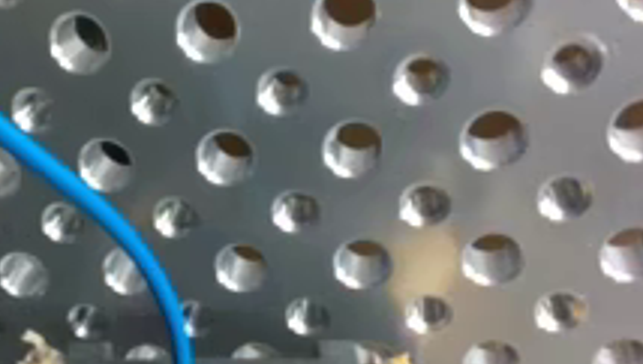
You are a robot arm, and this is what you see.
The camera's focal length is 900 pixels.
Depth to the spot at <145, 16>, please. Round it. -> Estimated at 13cm.
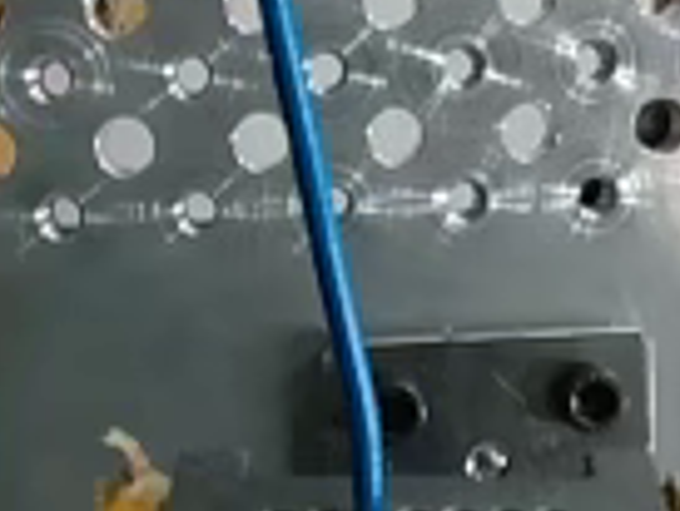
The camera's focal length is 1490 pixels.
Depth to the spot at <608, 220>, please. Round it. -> Estimated at 22cm.
